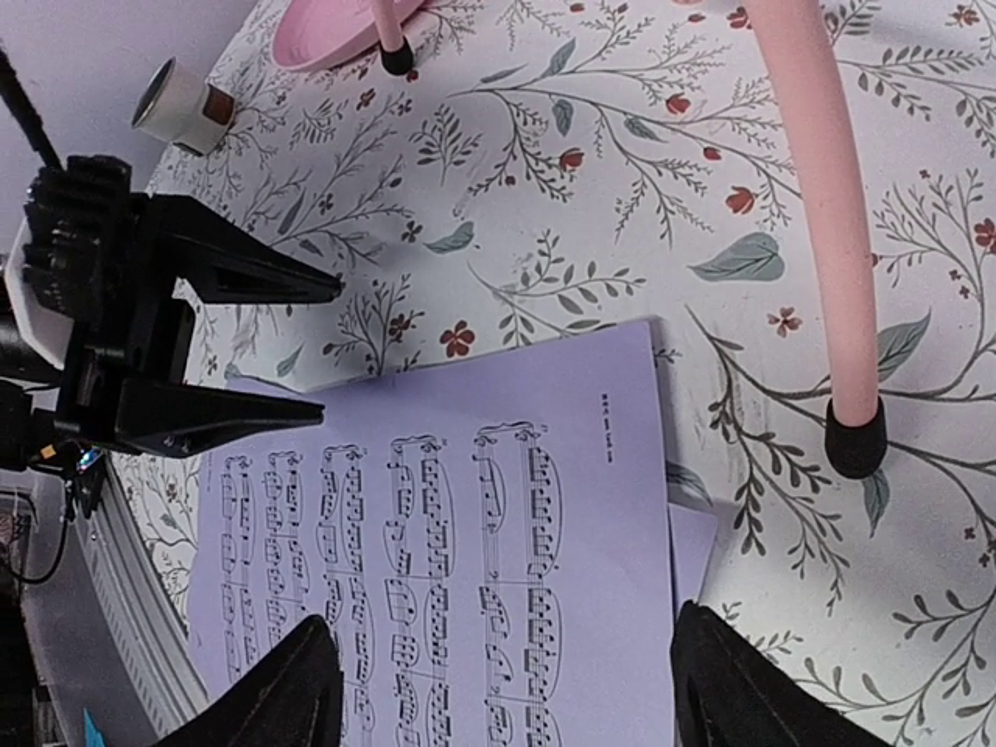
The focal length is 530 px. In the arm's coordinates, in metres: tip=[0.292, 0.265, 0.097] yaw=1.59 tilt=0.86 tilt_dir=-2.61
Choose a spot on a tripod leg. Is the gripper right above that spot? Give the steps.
Tripod leg: pixel (817, 218)
Spot straight below the gripper: (632, 584)
Gap right in the image ≈ 0.068 m
Gap up in the image ≈ 0.077 m
Image right, in the arm's axes = (cos(yaw), sin(yaw)) = (cos(1.59), sin(1.59)) = (-0.019, 1.000)
Image up, in the arm's axes = (-sin(yaw), cos(yaw)) = (-1.000, -0.019)
Move = gap right × image right + gap up × image up = 0.068 × (-0.019, 1.000) + 0.077 × (-1.000, -0.019) = (-0.078, 0.067) m
New position = tip + move = (0.292, 0.265) + (-0.078, 0.067) = (0.214, 0.332) m
Length of the move = √((-0.078)² + 0.067²) = 0.103 m
Lined up (within 0.02 m)? 0.103 ≥ 0.02, so no
